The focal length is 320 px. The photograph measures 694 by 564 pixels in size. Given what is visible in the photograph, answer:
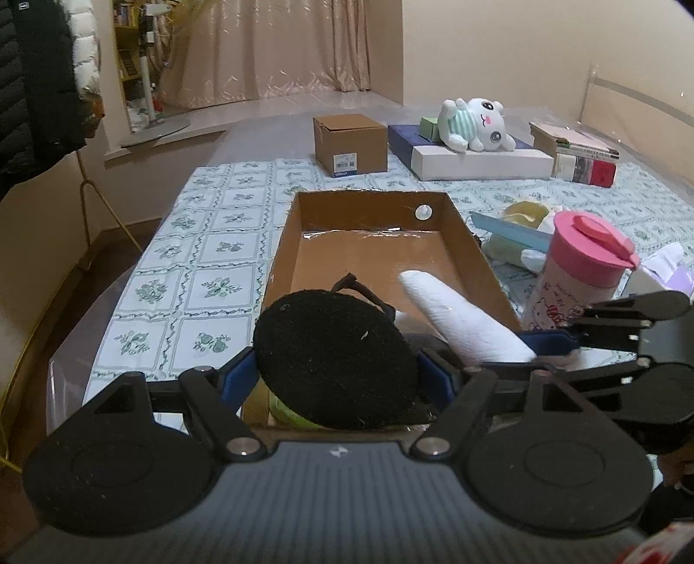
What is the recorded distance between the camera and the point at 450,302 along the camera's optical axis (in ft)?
0.710

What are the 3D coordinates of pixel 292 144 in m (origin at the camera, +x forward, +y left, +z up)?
(0.840, 0.126, 0.361)

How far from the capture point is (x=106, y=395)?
0.227ft

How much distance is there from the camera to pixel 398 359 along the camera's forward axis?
13.1cm

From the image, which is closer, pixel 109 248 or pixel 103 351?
pixel 103 351

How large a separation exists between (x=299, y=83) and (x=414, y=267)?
194.3 centimetres

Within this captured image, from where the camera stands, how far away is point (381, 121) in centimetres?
103.3

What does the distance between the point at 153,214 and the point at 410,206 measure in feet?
4.956

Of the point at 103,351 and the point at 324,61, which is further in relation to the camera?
the point at 324,61

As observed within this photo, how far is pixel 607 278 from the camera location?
204 millimetres

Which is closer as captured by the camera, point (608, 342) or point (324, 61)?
point (608, 342)

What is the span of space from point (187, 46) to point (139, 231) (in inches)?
48.95

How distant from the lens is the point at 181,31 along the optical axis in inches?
46.12

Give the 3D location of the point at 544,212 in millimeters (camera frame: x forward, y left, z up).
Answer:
(406, -307, 93)

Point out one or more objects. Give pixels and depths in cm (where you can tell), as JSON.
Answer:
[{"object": "purple tissue pack", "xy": [668, 271]}, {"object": "white plush toy", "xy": [473, 124], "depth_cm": 58.5}, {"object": "small brown box", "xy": [349, 145], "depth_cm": 61.6}, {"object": "open cardboard box", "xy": [473, 247], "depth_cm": 34.0}, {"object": "pink-lidded cup", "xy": [577, 271], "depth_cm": 22.0}]

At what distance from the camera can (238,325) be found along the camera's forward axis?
13.20 inches

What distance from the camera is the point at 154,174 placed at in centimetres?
134.6

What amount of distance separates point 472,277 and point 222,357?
27.8cm
